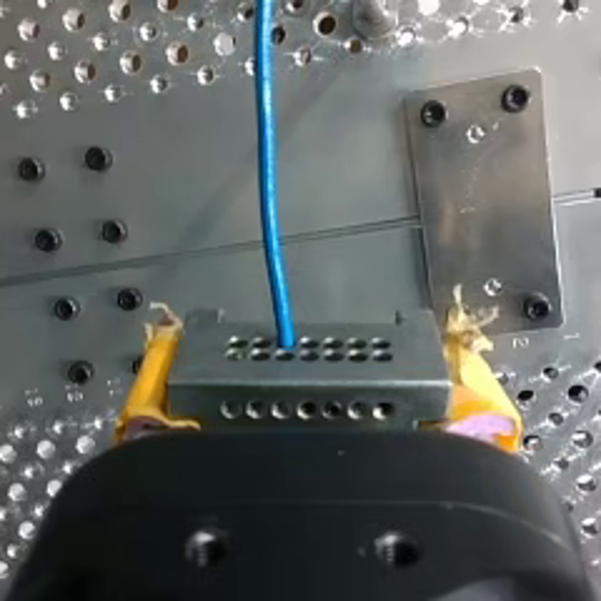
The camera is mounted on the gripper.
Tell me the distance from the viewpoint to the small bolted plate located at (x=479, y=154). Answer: 11.5 inches
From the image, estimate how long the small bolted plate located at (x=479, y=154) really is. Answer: 3.9 inches
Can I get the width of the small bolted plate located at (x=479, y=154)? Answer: 1.9 inches
